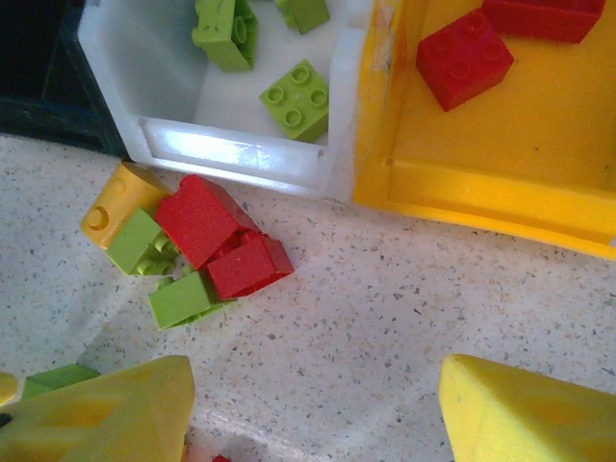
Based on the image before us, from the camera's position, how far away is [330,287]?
20.0 centimetres

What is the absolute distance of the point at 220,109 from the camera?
0.222 m

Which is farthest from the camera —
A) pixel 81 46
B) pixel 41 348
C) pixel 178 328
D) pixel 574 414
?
pixel 41 348

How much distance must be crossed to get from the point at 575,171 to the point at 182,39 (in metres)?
0.210

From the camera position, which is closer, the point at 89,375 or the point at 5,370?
the point at 89,375

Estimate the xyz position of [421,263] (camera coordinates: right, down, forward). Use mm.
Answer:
(56, 14, 191)

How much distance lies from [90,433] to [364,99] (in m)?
0.121

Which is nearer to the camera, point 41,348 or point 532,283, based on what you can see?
point 532,283

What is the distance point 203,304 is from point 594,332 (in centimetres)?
18.2

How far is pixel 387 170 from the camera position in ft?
0.499

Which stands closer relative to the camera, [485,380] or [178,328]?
[485,380]

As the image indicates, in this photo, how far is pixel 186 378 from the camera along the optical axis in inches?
3.51

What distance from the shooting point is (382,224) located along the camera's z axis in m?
0.197

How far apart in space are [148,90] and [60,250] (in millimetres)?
130

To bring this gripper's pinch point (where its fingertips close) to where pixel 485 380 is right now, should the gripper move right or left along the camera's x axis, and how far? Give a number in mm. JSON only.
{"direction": "right", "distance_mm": 34}

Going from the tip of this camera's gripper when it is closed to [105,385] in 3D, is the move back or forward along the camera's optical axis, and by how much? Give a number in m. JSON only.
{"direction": "back", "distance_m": 0.019}

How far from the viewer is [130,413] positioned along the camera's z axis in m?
0.064

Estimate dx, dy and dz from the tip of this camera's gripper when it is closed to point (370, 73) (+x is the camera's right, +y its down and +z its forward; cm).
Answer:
(1.9, -8.9, 3.3)

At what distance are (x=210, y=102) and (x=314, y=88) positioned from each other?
72 millimetres

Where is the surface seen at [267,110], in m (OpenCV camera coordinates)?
(-0.024, -0.072, 0.216)

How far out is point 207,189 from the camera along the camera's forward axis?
7.42 inches

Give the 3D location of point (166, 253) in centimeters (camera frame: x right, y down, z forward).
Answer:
(-7.9, 1.0, 20.9)

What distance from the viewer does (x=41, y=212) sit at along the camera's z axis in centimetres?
25.2

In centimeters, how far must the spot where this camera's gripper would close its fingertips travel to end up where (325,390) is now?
11.3

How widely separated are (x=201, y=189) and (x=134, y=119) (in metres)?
0.046

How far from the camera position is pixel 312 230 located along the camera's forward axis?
0.206 meters

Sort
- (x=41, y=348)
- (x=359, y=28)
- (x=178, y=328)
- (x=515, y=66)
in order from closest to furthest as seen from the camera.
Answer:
(x=359, y=28), (x=515, y=66), (x=178, y=328), (x=41, y=348)
